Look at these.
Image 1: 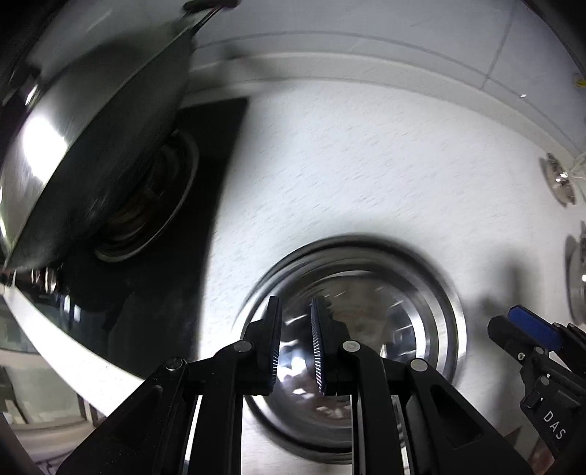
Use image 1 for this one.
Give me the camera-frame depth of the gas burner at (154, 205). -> 22.3 cm.
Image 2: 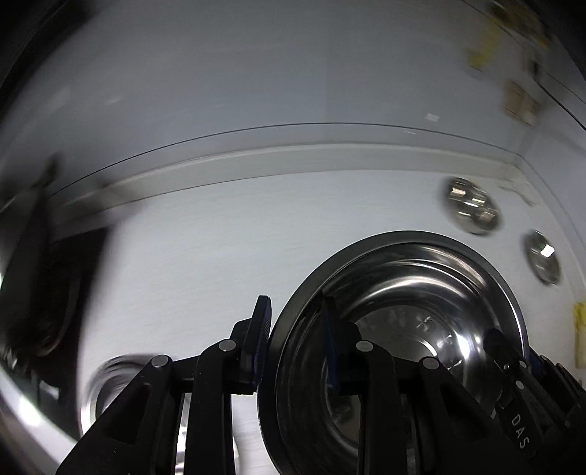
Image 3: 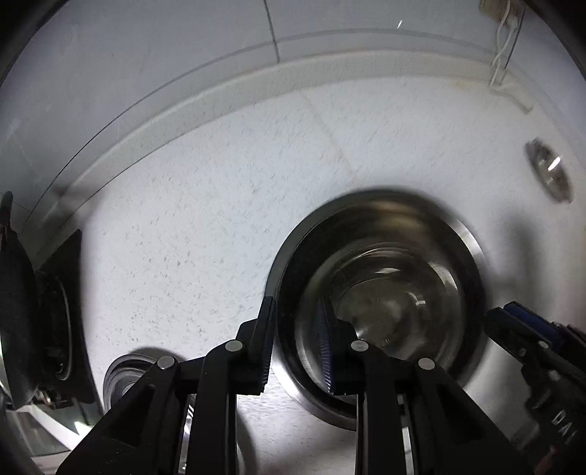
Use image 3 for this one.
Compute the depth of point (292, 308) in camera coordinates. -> 16.5 cm.
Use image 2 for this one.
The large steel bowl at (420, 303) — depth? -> 14.3 cm.
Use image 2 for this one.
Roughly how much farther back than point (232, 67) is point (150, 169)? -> 11.9 cm.
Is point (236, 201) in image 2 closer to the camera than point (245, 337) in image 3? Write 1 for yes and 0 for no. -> 0
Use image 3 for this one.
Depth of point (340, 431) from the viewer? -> 16.8 cm.
